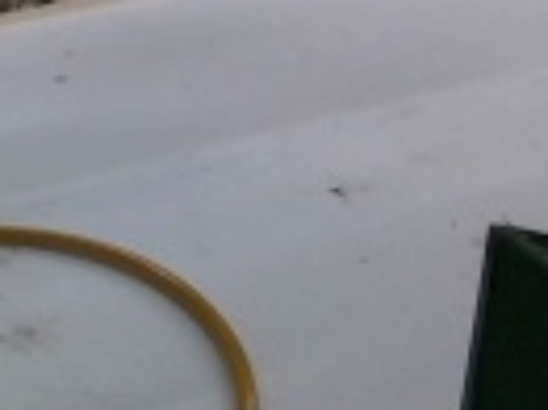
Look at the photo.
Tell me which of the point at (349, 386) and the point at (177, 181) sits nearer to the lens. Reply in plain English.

The point at (349, 386) sits closer.

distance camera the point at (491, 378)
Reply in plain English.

The point at (491, 378) sits about 115 mm away.

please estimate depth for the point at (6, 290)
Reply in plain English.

The depth is 261 mm.

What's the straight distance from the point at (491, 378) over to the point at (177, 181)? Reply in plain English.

Straight line: 223 mm.

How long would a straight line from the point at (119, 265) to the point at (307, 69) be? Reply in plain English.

I'd say 189 mm.

